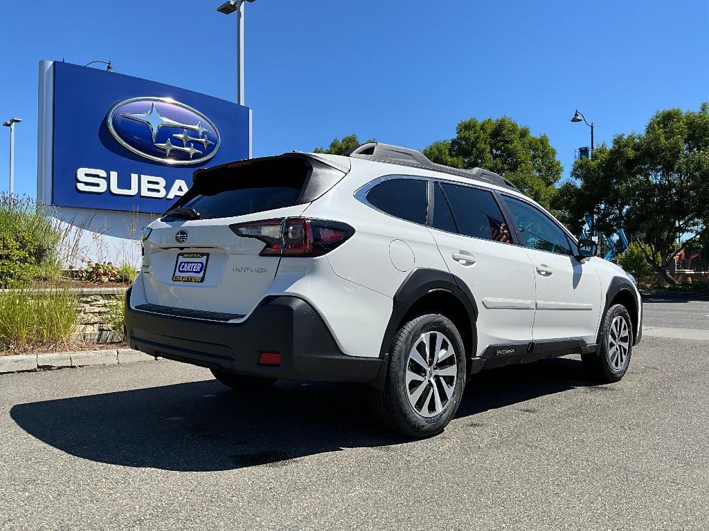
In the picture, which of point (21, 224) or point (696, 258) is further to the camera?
point (696, 258)

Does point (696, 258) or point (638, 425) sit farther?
point (696, 258)

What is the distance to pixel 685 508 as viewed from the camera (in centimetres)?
281

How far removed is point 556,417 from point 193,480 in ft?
9.08

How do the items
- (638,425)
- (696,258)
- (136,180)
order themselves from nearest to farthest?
(638,425), (136,180), (696,258)

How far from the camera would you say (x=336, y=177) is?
3.71 metres

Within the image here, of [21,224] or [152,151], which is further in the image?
[152,151]

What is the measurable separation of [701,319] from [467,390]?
34.2 ft

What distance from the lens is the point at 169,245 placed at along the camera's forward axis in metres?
3.94

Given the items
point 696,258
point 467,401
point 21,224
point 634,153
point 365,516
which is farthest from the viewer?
point 696,258

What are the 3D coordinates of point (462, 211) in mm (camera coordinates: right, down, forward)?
(805, -404, 4473)

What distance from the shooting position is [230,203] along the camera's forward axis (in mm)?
3854

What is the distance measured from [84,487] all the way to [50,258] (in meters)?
8.09

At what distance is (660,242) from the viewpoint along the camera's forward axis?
26.5 m

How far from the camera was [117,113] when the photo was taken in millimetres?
12500

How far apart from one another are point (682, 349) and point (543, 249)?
14.3 ft

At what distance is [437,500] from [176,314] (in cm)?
190

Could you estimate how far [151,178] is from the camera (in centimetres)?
1296

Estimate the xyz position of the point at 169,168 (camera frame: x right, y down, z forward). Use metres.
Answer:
(-4.08, -2.15, 13.32)

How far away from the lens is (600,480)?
3176mm

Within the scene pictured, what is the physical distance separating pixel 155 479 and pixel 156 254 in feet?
5.20

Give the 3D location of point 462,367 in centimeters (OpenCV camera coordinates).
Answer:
(73, 69, 409)

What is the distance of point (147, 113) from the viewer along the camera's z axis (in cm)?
1309
